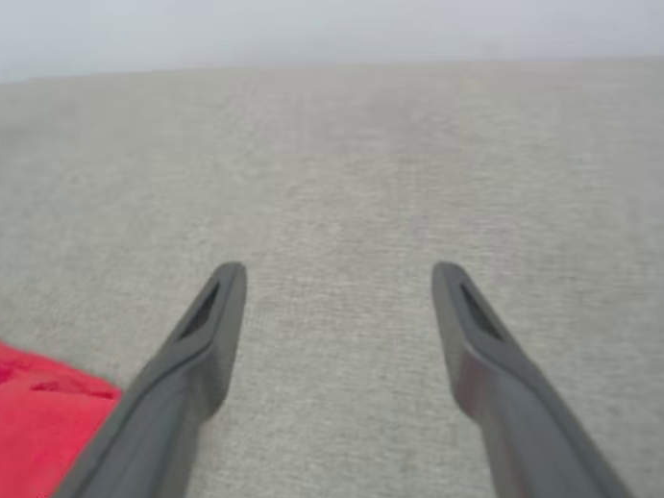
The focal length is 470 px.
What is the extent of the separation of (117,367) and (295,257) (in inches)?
3.91

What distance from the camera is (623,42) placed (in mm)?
481

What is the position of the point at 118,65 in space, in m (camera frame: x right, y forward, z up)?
(-0.305, 0.665, 0.262)

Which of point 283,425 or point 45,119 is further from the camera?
point 45,119

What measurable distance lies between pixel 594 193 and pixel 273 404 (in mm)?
191

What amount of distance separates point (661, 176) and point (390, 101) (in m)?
0.17

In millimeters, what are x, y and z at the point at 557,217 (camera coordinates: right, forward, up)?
(113, 234, 16)

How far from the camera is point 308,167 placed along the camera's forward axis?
287mm

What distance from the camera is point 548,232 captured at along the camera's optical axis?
22.9cm

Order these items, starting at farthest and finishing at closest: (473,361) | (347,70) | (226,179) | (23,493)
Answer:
(347,70), (226,179), (23,493), (473,361)

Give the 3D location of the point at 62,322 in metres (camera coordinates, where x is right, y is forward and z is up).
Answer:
(-0.139, 0.241, -0.038)

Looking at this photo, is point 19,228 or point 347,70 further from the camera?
point 347,70

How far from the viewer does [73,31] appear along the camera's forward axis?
63.7 cm

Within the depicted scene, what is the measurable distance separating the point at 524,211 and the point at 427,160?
0.214 feet

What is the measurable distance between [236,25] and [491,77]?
364 mm

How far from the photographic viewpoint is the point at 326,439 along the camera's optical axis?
0.603 ft

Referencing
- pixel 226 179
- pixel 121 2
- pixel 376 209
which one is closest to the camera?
pixel 376 209

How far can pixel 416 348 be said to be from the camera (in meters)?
0.20

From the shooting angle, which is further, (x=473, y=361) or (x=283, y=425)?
(x=283, y=425)

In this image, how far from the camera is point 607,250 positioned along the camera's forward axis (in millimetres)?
218

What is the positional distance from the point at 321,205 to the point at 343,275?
0.05m

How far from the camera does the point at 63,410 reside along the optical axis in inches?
7.68

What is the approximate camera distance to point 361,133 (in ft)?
0.99
